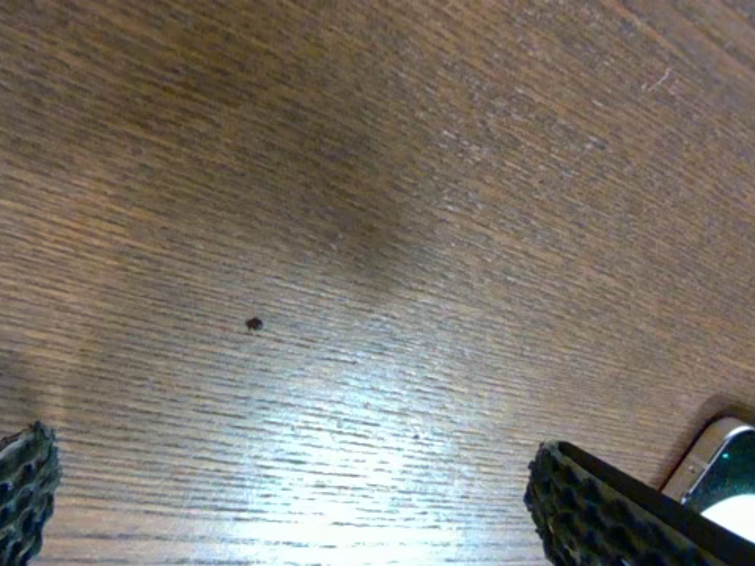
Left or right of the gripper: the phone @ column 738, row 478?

right

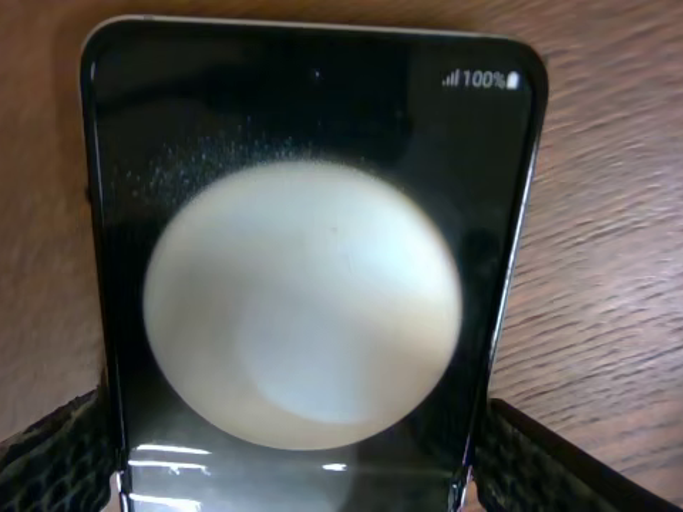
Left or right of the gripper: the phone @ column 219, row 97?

left

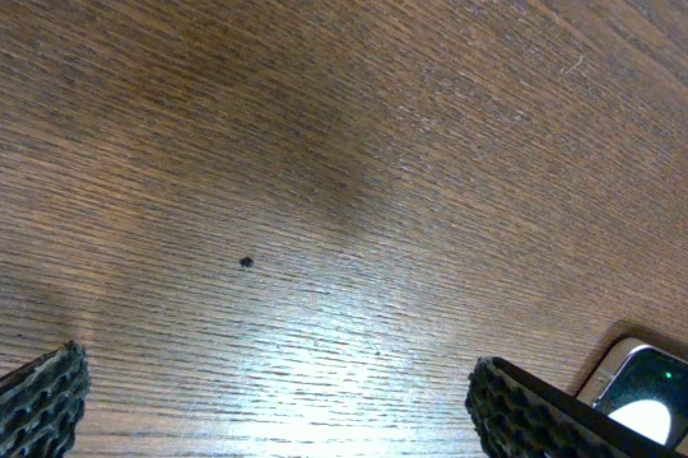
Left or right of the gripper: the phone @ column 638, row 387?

right

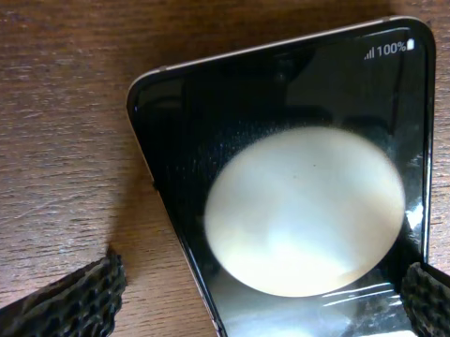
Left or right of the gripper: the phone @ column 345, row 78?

right

